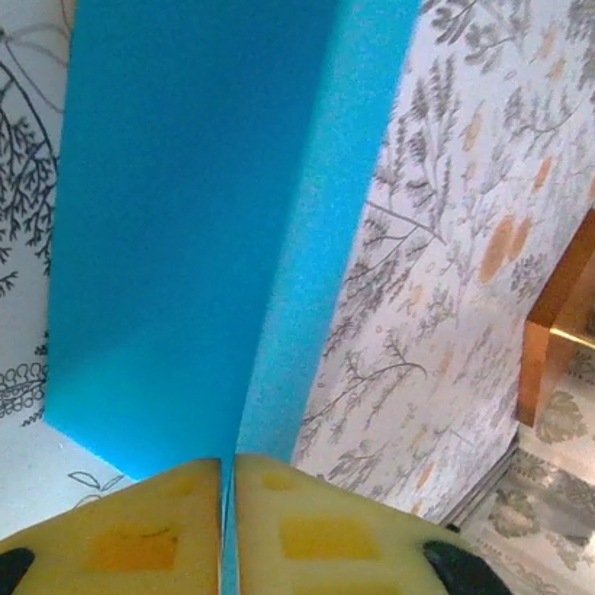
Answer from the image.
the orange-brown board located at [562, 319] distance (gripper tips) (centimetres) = 44.3
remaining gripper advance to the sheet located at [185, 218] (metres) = 0.011
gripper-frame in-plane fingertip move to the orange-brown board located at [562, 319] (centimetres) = right 27.0; down 15.3
